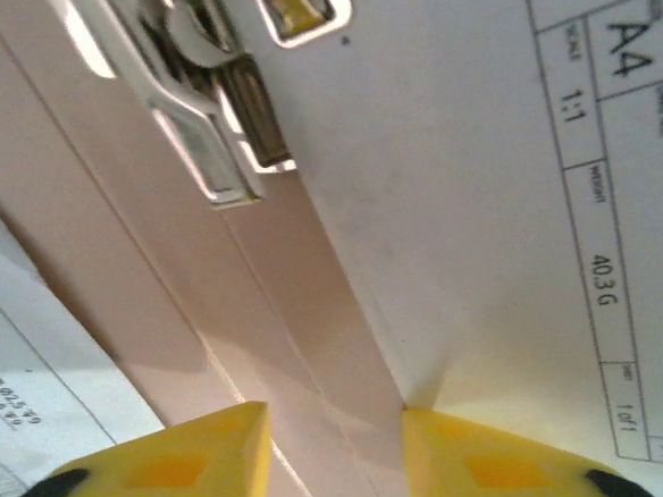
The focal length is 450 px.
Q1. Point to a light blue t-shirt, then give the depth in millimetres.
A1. Not in the image.

Q2. Point to a metal clip, then give the depth in millimetres.
A2. (217, 125), 62 mm

Q3. Quick one: depth of the point at (310, 490) in millimetres? Just the number.
A3. 125

Q4. Find the real distance, not the image one, between the point at (471, 198) and the point at (257, 312). Give it in millimetres. Just the number.
A4. 48

